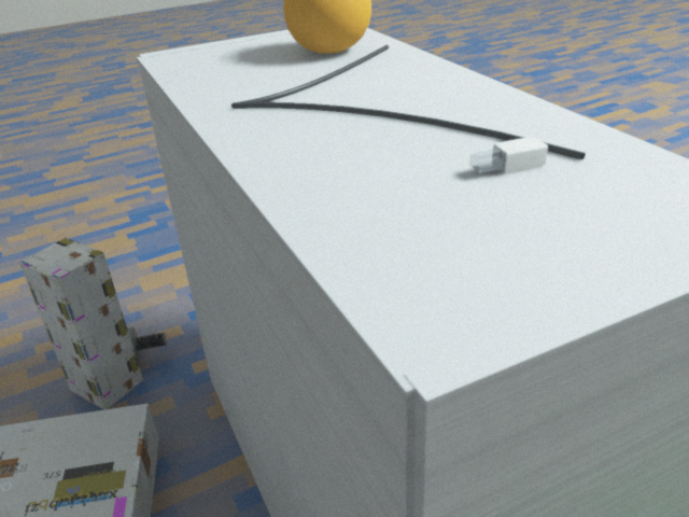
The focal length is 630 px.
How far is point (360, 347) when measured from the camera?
9.53 inches

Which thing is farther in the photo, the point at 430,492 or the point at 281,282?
the point at 281,282

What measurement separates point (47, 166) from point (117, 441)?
0.983m

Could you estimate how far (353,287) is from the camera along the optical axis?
10.40 inches

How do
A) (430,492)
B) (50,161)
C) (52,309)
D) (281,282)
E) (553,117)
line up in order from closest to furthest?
1. (430,492)
2. (281,282)
3. (553,117)
4. (52,309)
5. (50,161)

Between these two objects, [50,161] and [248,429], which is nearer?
[248,429]

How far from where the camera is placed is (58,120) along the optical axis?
170.7 centimetres

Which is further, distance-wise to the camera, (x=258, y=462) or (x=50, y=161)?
(x=50, y=161)

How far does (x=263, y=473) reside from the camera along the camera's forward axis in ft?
1.997

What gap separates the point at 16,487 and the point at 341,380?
0.505 metres

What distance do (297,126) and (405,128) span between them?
0.073 meters

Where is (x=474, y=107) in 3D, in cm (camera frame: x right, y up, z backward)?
(9.0, 10.5, -43.6)

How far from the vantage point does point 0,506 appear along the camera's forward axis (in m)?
0.605

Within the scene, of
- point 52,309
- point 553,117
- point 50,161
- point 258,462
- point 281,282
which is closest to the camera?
point 281,282

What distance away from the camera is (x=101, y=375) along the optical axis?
2.515 ft

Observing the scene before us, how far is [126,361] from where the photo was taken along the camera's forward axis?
795 mm

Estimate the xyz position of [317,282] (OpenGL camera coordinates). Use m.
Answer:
(-0.012, -0.010, -0.270)

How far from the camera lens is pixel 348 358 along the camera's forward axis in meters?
0.260

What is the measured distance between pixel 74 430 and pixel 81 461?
4.8 centimetres

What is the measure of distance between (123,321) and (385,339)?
2.010ft

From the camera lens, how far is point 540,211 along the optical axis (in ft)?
1.014

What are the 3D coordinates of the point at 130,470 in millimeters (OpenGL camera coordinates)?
(-216, -214, -633)

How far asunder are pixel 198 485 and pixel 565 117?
1.750 ft
